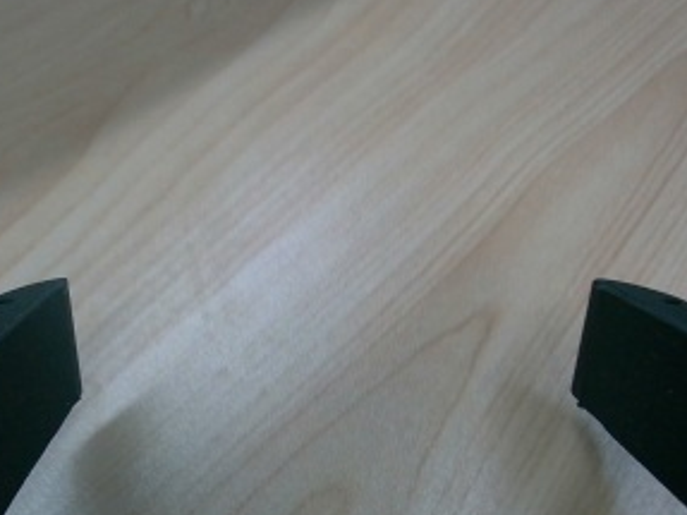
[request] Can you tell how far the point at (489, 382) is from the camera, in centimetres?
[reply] 10.2 cm
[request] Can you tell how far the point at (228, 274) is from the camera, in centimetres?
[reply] 11.5 cm
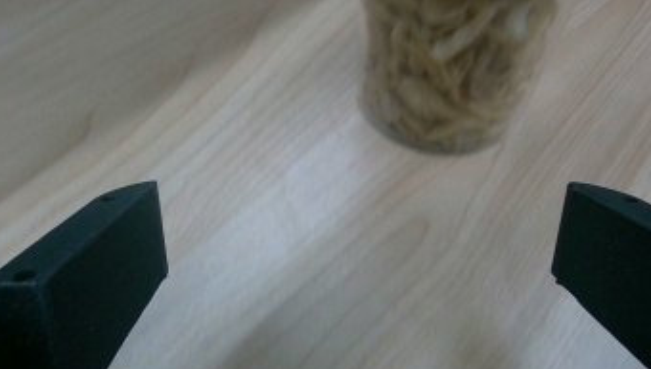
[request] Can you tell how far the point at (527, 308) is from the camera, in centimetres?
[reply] 11.7 cm
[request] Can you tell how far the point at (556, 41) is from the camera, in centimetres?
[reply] 18.2 cm
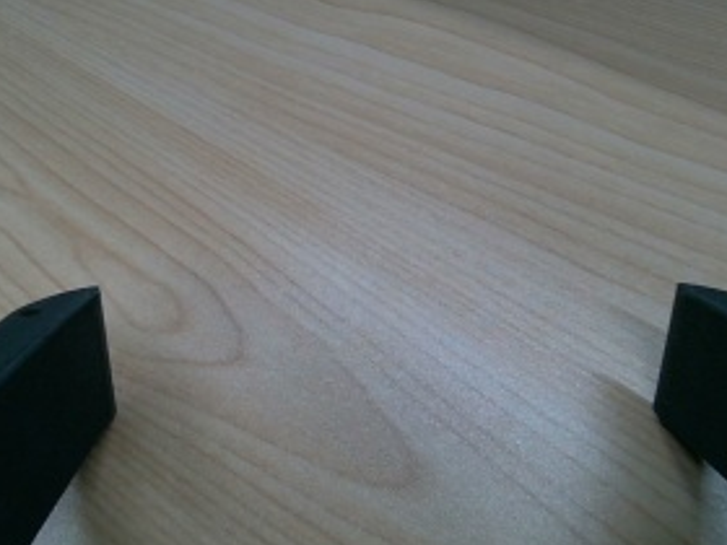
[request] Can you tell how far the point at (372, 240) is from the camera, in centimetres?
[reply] 15.0 cm
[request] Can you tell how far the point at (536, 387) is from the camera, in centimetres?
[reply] 12.7 cm
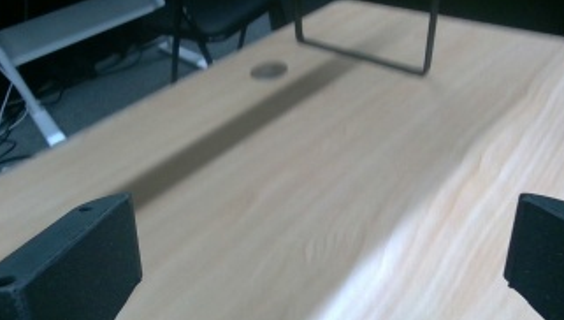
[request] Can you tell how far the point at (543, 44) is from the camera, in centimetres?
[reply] 50.6 cm
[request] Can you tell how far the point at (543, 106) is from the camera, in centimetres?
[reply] 40.7 cm
